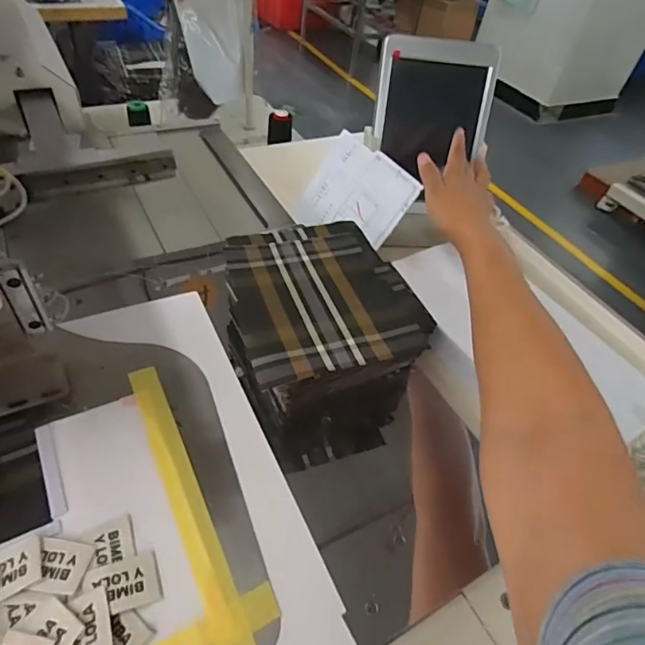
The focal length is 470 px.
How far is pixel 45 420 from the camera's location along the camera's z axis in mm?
401

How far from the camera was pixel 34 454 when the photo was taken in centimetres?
38.1

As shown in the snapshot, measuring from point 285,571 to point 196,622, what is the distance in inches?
2.68

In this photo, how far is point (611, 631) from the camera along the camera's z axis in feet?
0.65

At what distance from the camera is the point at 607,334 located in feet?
1.97

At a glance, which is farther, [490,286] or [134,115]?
[134,115]

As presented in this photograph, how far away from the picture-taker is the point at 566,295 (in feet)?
2.06

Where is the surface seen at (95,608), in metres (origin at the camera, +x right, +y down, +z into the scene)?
(-0.150, 0.189, 0.309)

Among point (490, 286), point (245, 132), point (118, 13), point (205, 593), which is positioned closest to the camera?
point (205, 593)

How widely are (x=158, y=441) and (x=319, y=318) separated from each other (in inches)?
6.86

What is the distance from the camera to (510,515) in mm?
287

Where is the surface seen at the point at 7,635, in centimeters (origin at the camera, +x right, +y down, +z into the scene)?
(-19.7, 19.6, 29.3)

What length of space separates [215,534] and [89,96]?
2.14 m

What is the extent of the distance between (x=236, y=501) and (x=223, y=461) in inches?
1.45

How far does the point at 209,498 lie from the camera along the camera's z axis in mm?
377

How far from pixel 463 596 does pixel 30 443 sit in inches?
14.63

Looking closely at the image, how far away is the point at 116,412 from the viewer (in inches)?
16.36

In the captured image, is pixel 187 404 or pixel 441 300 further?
pixel 441 300

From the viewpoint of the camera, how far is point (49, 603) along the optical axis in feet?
1.01

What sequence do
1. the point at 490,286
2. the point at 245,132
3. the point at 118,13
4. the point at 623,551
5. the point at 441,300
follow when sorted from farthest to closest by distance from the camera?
the point at 118,13, the point at 245,132, the point at 441,300, the point at 490,286, the point at 623,551

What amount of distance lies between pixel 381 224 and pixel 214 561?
400mm

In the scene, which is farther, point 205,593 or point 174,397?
point 174,397

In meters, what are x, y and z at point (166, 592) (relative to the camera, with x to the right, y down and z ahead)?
(-0.109, 0.190, 0.329)
